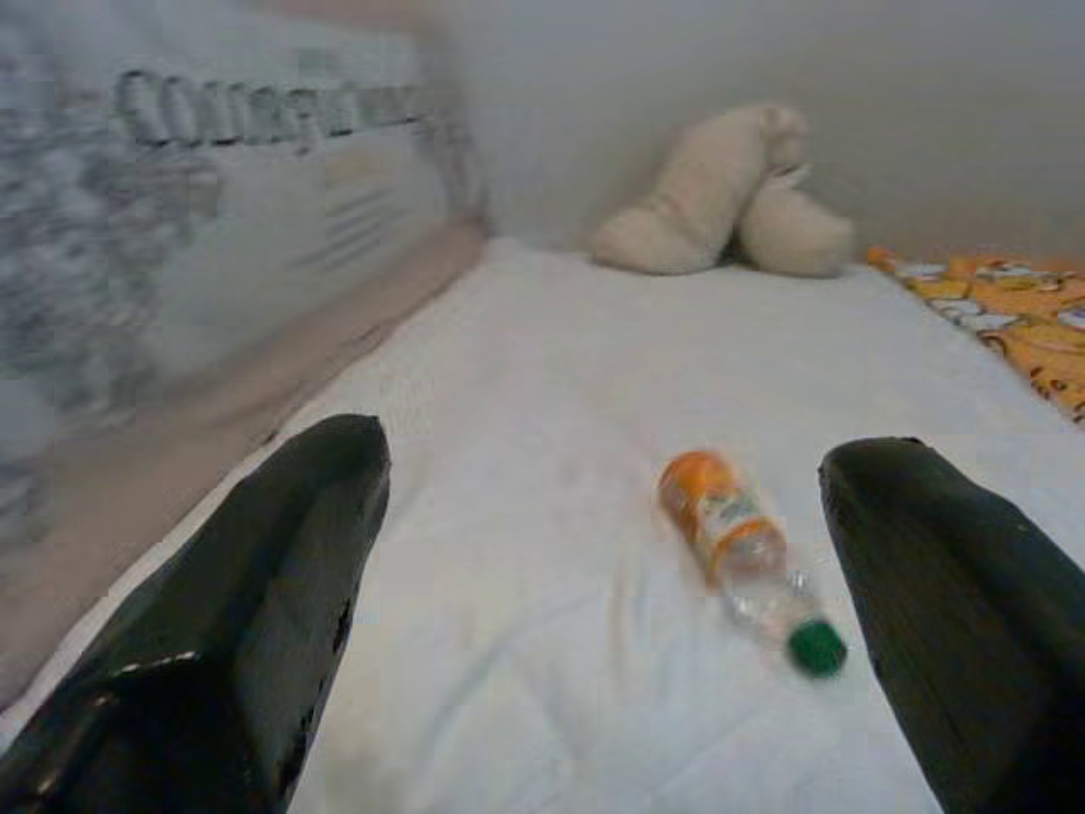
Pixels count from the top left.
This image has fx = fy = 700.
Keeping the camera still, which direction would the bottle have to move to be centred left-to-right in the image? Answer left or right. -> left
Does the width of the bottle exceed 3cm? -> yes
